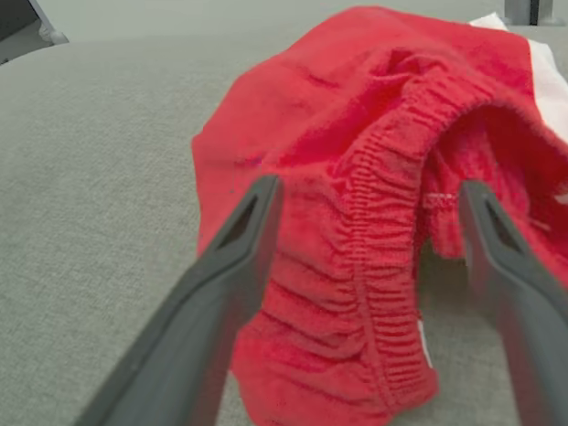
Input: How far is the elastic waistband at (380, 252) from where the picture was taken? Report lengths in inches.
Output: 4.7 in
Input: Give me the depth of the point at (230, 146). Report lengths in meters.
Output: 0.194 m
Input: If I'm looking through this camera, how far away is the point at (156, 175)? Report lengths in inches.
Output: 11.5 in
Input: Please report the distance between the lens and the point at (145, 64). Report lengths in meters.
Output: 0.451 m
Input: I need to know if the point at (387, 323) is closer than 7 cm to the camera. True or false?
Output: false
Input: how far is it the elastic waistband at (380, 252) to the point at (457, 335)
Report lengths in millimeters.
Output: 65 mm
